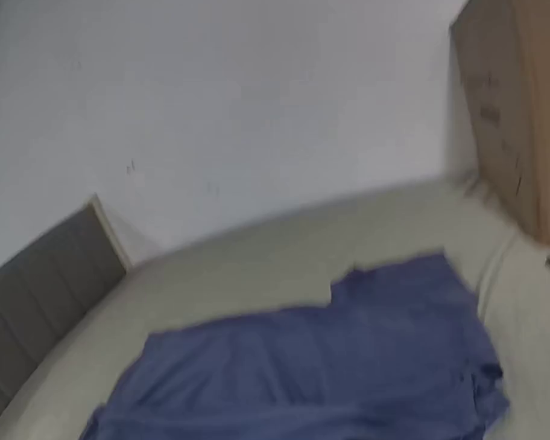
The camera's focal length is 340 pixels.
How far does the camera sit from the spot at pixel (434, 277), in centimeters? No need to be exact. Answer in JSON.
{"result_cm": 47}
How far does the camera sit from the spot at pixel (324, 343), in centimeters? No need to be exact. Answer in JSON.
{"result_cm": 44}
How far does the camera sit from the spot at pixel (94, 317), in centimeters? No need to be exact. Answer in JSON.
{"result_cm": 113}
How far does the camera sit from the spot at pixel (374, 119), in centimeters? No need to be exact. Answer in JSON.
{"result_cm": 106}
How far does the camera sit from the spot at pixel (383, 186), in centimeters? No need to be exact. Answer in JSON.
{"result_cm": 111}
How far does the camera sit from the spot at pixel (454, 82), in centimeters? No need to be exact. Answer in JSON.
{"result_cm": 93}
